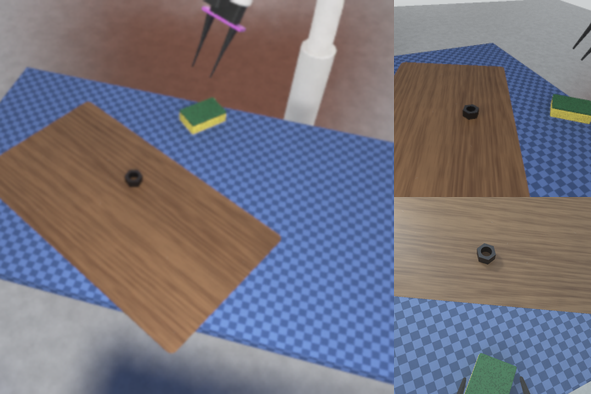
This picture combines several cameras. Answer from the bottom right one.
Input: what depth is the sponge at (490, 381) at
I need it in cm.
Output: The sponge at (490, 381) sits about 26.2 cm away.
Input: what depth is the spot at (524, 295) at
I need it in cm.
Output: The spot at (524, 295) sits about 34.5 cm away.
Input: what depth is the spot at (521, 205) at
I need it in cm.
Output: The spot at (521, 205) sits about 41.9 cm away.
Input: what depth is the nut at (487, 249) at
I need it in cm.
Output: The nut at (487, 249) sits about 36.1 cm away.
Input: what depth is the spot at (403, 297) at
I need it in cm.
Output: The spot at (403, 297) sits about 31.9 cm away.
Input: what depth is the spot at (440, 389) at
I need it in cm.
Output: The spot at (440, 389) sits about 27.7 cm away.
